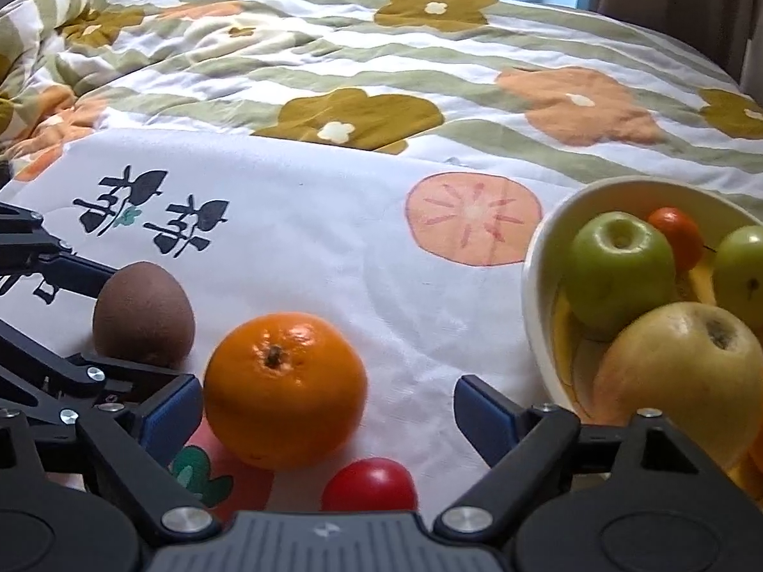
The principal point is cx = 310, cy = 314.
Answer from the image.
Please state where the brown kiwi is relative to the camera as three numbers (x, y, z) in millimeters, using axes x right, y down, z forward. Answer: (-79, 23, 196)
